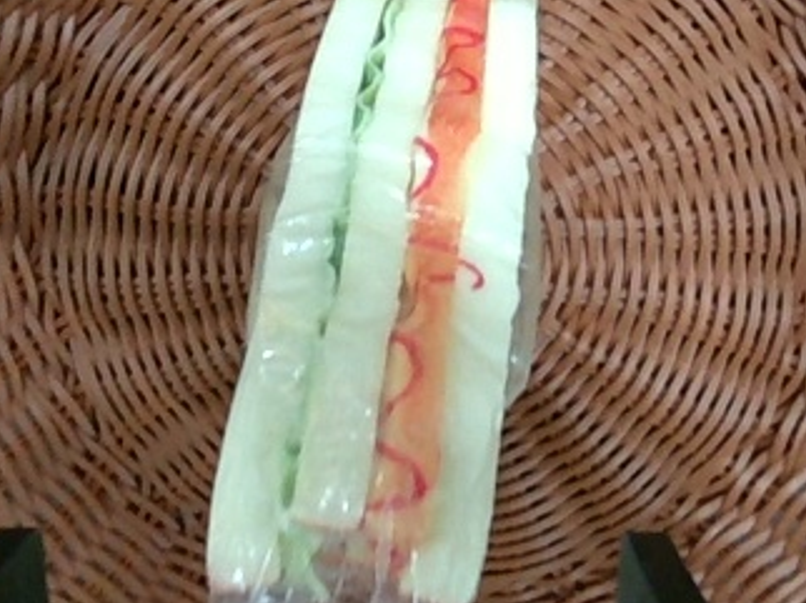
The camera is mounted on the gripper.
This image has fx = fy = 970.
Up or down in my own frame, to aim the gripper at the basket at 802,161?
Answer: Up
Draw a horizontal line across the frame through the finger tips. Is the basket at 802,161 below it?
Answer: No
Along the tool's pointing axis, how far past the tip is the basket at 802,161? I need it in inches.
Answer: About 4.2 in
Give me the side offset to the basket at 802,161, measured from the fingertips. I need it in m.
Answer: Right: 0.117 m
